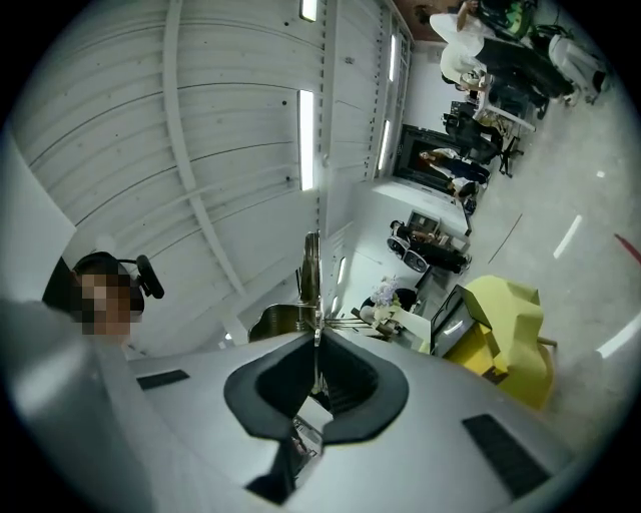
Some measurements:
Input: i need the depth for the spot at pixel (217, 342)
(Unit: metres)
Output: 2.26 m
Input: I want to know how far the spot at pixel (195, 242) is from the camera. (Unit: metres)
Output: 1.55 m
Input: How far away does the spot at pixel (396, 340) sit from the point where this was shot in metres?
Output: 3.11 m
